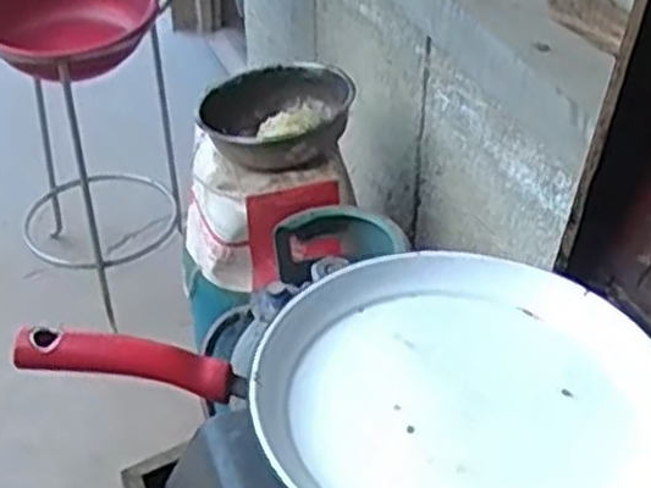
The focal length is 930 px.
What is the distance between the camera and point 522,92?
1033 millimetres

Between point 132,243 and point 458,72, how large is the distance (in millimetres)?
1127

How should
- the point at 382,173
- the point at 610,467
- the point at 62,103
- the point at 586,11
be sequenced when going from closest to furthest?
the point at 610,467, the point at 586,11, the point at 382,173, the point at 62,103

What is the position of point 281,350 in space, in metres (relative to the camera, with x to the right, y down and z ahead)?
(-0.033, 0.081, 0.702)

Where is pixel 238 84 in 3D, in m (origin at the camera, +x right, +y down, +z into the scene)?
(-0.126, -0.231, 1.343)

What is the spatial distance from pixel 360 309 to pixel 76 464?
43.88 inches

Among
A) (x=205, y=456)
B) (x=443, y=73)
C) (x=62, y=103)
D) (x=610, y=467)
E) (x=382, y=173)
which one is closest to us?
(x=610, y=467)

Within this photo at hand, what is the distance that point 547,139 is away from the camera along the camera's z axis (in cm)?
103.8

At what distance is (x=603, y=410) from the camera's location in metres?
0.671

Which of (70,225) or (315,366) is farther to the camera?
(70,225)

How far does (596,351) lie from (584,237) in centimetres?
18.8

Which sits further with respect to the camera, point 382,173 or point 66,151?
point 66,151

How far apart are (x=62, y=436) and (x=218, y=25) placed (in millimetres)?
1553

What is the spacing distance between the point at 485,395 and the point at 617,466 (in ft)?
0.357

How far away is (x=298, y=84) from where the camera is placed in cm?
141.2

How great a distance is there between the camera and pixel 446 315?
762 mm

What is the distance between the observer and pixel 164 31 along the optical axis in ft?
9.142

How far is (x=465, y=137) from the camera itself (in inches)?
49.27

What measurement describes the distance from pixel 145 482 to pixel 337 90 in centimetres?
69.0

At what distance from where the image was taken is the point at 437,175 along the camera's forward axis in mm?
1362

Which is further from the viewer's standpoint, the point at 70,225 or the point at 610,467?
the point at 70,225

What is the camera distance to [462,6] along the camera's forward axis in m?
1.075

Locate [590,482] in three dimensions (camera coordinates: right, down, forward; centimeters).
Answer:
(17.9, 16.1, 62.6)
